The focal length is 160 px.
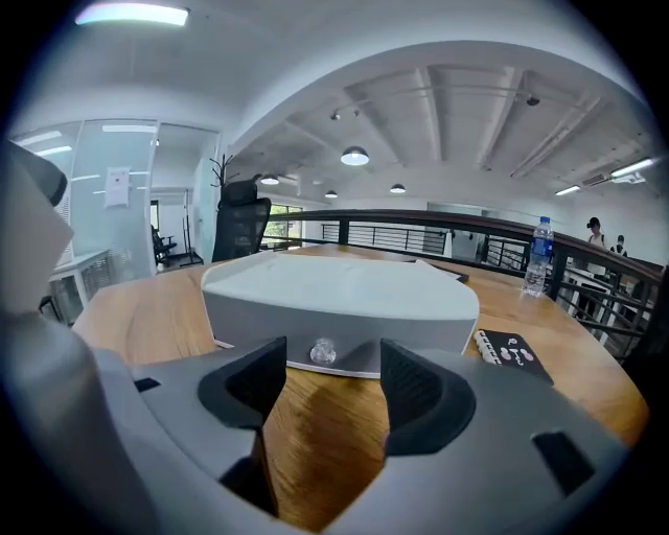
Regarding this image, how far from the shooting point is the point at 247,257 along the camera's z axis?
18.5 cm

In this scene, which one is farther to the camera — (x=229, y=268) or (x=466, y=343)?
(x=229, y=268)

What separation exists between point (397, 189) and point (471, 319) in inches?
225.40

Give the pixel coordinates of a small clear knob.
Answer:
[322, 352]

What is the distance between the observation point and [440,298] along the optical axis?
11.6 cm

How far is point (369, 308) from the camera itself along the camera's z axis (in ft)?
0.346

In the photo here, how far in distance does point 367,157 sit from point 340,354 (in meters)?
3.051

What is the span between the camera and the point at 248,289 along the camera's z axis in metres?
0.122

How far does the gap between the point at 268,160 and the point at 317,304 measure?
6.253 metres

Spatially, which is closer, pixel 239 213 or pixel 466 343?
pixel 466 343

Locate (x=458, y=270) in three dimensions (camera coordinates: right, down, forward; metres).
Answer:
(0.452, 0.021, 0.496)

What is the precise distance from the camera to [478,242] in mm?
5292

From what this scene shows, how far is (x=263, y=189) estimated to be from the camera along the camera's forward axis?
16.050 ft

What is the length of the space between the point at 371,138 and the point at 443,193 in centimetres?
331.0

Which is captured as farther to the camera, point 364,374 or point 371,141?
point 371,141

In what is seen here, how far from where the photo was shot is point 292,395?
0.332 feet

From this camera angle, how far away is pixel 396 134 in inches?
134.82

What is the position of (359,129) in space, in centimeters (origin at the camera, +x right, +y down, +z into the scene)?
(59.9, -347.9, 329.0)
